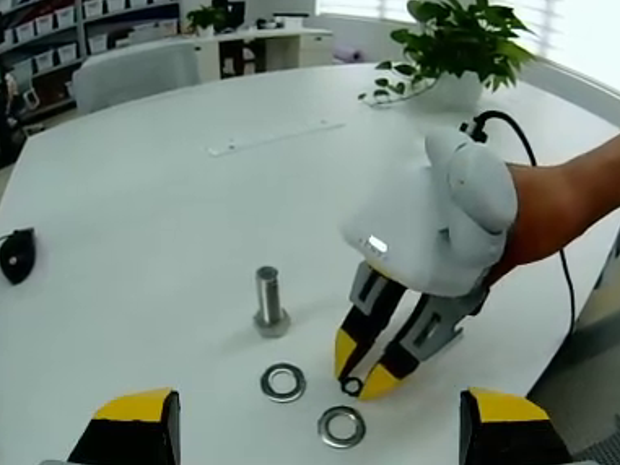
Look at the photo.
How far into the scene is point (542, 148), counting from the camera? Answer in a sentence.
I'd estimate 73.5 centimetres.
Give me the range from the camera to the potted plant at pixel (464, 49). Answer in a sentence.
The potted plant at pixel (464, 49) sits about 76.2 centimetres away.
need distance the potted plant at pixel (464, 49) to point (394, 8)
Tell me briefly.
About 269.5 centimetres.
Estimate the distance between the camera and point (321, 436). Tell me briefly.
Roughly 22.6 centimetres from the viewpoint.
